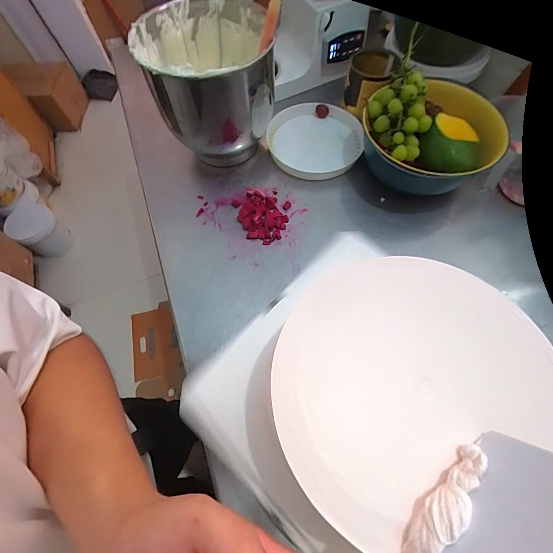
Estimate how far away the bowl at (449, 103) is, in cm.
54.2
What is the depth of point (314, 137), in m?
0.609
